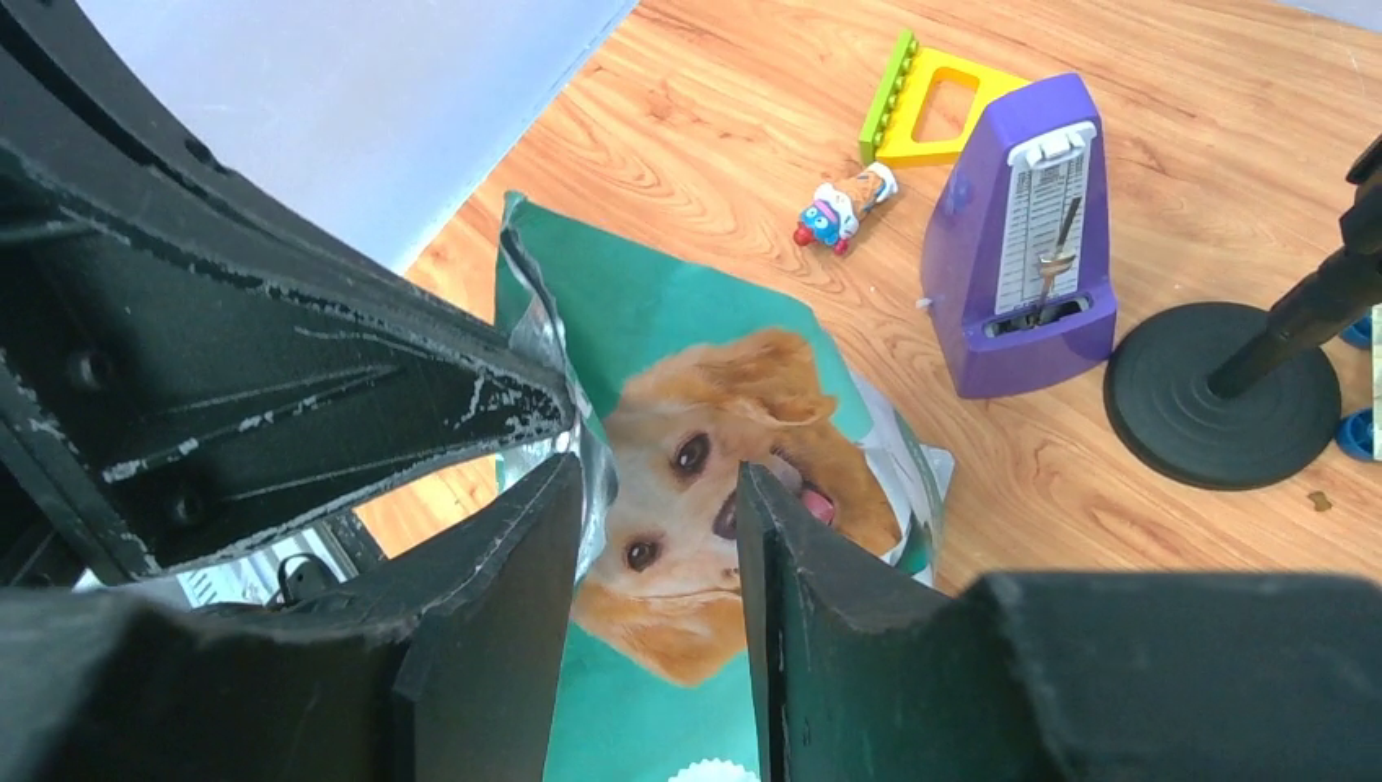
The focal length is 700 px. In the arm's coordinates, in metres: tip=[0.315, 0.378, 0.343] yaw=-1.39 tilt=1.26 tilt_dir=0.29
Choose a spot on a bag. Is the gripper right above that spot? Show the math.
Bag: pixel (698, 359)
Where the gripper would land: (845, 589)
Error right in the image ~ 0.000 m
Error up in the image ~ 0.039 m
Image right, in the arm's axes = (cos(yaw), sin(yaw)) = (cos(-1.39), sin(-1.39)) = (0.180, -0.984)
Image up, in the arm's axes = (-sin(yaw), cos(yaw)) = (0.984, 0.180)
Move = error right * image right + error up * image up = 0.000 * (0.180, -0.984) + 0.039 * (0.984, 0.180) = (0.038, 0.007) m
Goal = tip + move = (0.315, 0.378) + (0.038, 0.007) = (0.353, 0.385) m
Length of the move = sqrt(0.038**2 + 0.007**2) = 0.039 m
Lined up (within 0.02 m)? 0.039 >= 0.02, so no
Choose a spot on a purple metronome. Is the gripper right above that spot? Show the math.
Purple metronome: pixel (1014, 248)
Where the gripper would land: (845, 589)
Error right in the image ~ 0.109 m
Error up in the image ~ 0.144 m
Image right, in the arm's axes = (cos(yaw), sin(yaw)) = (cos(-1.39), sin(-1.39)) = (0.180, -0.984)
Image up, in the arm's axes = (-sin(yaw), cos(yaw)) = (0.984, 0.180)
Move = error right * image right + error up * image up = 0.109 * (0.180, -0.984) + 0.144 * (0.984, 0.180) = (0.161, -0.081) m
Goal = tip + move = (0.315, 0.378) + (0.161, -0.081) = (0.476, 0.297) m
Length of the move = sqrt(0.161**2 + (-0.081)**2) = 0.180 m
Lined up (within 0.02 m)? 0.180 >= 0.02, so no
